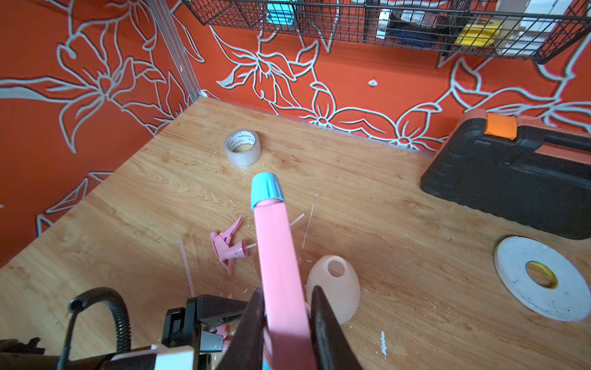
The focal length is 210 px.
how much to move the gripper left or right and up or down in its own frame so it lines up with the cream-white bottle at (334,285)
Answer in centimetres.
Go 5.3 cm to the right and 12.7 cm down.
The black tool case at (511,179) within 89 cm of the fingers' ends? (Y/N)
Y
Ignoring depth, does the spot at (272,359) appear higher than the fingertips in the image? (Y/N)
N.
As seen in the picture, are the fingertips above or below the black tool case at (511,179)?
The fingertips appear below the black tool case at (511,179) in the picture.
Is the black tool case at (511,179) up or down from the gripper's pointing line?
For pointing at the black tool case at (511,179), the required vertical shift in gripper coordinates is down.
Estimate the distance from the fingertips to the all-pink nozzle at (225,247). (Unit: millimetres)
About 347 mm.
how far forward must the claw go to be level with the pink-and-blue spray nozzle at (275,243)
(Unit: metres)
0.006 m along the approach axis.
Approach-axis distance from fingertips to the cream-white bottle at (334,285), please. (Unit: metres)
0.107 m along the approach axis.
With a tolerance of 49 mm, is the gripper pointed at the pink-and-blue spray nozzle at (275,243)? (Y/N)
Y
